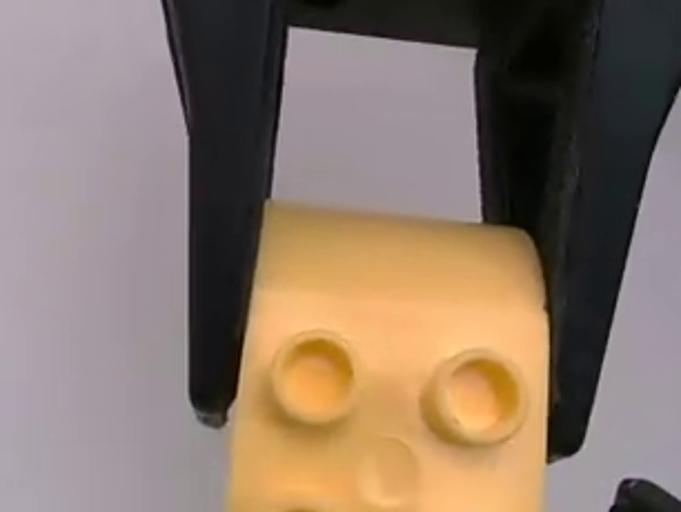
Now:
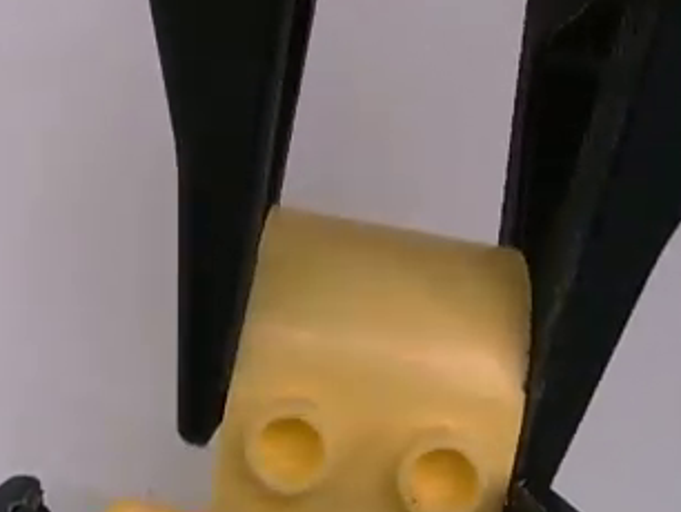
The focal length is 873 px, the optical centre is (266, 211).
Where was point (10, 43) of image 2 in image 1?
[26, 226]
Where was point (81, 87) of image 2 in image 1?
[94, 265]
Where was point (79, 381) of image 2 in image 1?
out of view
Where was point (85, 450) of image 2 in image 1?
out of view
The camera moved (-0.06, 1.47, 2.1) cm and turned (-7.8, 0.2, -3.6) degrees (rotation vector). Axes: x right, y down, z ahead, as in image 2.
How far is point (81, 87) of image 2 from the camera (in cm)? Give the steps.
In image 1: (94, 265)
Lens distortion: small
Without the rotation = (94, 265) rotated by (7.8, -0.2, 3.6) degrees = (91, 135)
Shift in y = 135 − 87 = 48 px
Pixels from centre = 135 − 211 = -76 px
Depth = (focal length × move down − pixels from centre × move ahead) ÷ shift = (873 × 1.47 − (-76) × 2.1) ÷ 48 = (1283.31 − (-159.6)) ÷ 48 = 1442.91 ÷ 48 = 30.1 cm
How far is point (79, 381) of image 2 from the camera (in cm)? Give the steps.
In image 1: out of view, so can't triangulate
Estimated depth ≈ 25.1 cm
